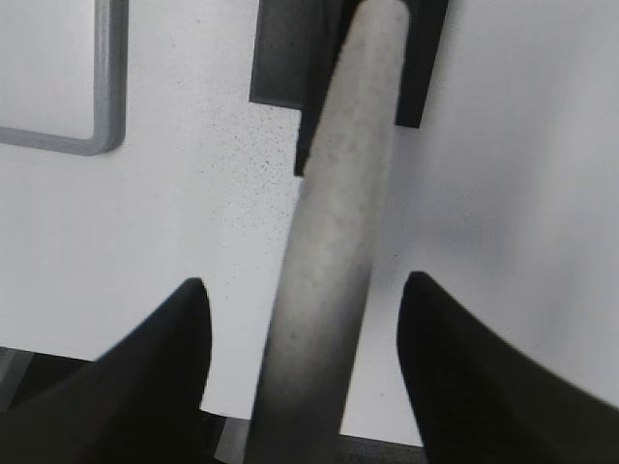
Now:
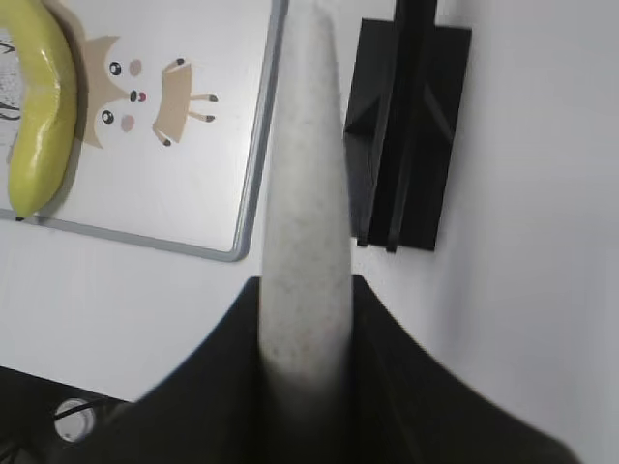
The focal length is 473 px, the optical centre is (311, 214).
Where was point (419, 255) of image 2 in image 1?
[396, 134]
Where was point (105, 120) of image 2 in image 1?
out of view
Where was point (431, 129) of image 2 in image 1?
out of view
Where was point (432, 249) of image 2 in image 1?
[418, 127]
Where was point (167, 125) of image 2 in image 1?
out of view
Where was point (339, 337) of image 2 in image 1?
moved
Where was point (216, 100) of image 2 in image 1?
out of view
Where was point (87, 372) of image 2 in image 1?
out of view
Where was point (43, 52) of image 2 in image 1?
out of view
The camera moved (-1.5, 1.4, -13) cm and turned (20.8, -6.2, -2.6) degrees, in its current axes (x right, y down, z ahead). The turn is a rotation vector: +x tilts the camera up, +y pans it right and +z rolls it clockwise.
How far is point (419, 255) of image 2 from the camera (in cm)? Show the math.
In image 1: (396, 134)
Lens distortion: small
With the camera's turn undone = (396, 134) rotated by (-20.8, 6.2, 2.6) degrees = (451, 313)
Shift in y = 313 - 255 = 58 px
Pixels from centre = 313 - 214 = 99 px
Depth = (focal length * move down - pixels from centre * move ahead) / shift = (473 * 1.4 - 99 * (-13)) / 58 = (662.2 - (-1287)) / 58 = 1949.2 / 58 = 33.6 cm
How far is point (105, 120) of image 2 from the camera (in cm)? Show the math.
In image 1: out of view, so can't triangulate
Depth by eye: about 37.4 cm
